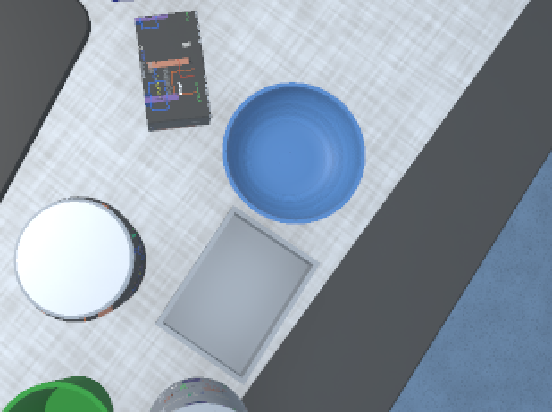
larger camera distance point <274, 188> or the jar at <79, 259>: point <274, 188>
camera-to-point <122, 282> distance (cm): 38.6
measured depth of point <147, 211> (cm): 52.6
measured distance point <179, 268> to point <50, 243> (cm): 15.5
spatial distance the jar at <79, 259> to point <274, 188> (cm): 19.1
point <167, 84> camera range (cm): 50.7
